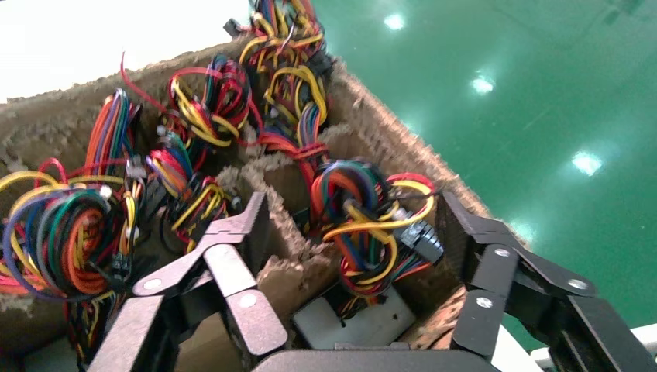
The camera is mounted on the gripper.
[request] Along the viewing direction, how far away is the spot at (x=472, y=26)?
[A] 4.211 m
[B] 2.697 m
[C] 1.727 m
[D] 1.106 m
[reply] C
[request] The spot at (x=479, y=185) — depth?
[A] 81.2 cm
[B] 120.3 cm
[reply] B
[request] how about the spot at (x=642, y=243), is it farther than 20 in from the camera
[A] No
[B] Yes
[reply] B
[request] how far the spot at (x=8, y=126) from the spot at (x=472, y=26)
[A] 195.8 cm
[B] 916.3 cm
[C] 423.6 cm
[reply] A
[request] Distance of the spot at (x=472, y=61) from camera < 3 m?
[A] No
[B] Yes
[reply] B
